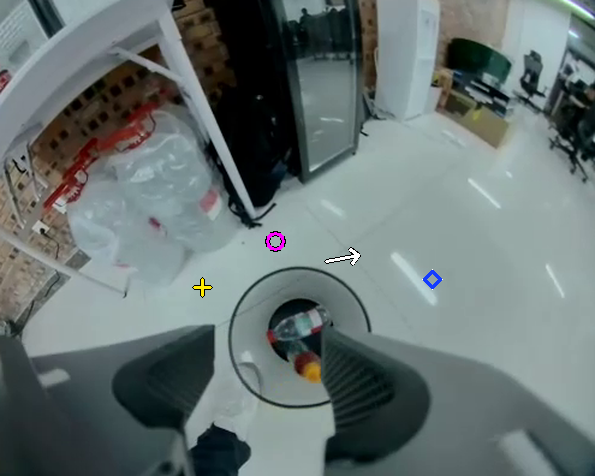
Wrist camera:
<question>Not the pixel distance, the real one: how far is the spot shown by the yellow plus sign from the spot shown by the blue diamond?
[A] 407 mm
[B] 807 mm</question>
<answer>B</answer>
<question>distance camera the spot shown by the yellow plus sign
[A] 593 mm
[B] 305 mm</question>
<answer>A</answer>
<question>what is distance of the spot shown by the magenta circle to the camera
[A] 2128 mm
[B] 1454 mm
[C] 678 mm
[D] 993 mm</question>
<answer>C</answer>
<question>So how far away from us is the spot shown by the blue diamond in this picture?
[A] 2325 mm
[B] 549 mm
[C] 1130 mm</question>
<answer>B</answer>
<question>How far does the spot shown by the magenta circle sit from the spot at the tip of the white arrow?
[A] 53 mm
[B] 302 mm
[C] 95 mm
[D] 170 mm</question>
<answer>B</answer>
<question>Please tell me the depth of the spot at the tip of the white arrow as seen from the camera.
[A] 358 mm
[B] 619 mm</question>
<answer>B</answer>
